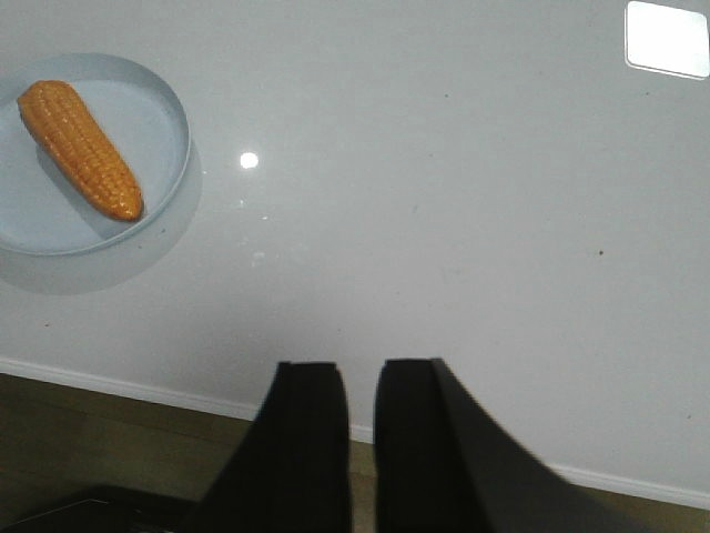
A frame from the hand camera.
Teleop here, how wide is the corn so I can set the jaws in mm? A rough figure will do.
40 millimetres
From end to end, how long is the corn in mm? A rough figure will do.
133 millimetres
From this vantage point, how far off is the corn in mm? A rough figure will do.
414 millimetres
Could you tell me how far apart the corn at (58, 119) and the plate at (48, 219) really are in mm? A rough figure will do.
76 millimetres
